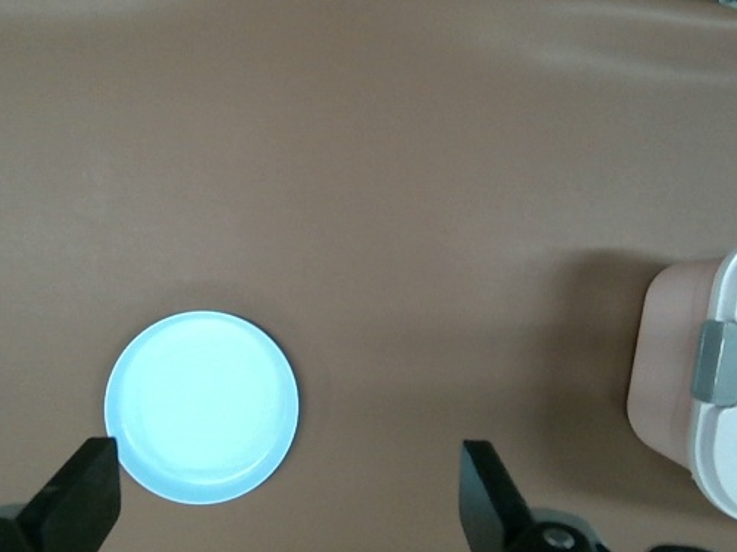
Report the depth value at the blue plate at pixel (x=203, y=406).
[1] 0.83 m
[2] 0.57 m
2
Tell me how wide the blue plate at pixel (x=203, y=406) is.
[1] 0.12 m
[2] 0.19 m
2
